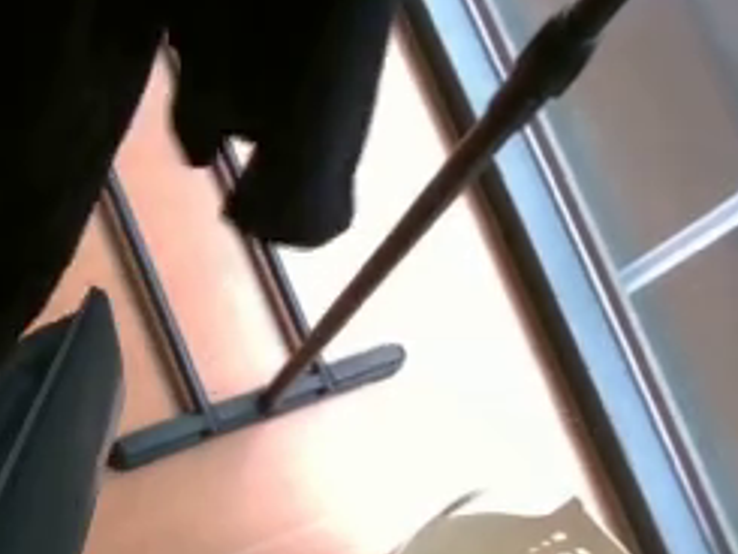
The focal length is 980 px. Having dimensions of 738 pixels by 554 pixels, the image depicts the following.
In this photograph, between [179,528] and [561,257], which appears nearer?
[179,528]

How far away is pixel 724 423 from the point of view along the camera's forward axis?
4.260ft

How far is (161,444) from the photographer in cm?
114.9

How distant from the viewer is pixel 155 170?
1.318 metres

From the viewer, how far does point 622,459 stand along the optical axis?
1.320 meters

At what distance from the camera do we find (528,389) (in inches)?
54.33

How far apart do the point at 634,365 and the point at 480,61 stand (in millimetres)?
513

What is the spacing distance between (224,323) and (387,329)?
0.737 ft

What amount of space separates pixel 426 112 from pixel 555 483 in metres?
0.586

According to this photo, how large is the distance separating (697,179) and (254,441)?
658 mm

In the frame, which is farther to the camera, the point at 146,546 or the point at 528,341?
the point at 528,341

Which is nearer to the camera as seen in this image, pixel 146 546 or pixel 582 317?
pixel 146 546

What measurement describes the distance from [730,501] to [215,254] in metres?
0.788

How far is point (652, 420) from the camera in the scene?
53.34 inches

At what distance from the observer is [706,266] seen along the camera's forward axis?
50.18 inches

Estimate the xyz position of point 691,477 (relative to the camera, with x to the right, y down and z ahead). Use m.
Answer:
(0.457, 0.283, 1.331)

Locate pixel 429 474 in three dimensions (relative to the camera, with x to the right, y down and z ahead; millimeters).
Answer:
(83, 265, 1281)

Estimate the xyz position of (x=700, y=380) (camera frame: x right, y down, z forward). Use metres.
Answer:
(0.462, 0.145, 1.322)

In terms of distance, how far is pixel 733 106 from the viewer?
1181 mm

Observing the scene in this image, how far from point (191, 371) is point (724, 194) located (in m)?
0.704

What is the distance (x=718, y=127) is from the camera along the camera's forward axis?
1206 mm
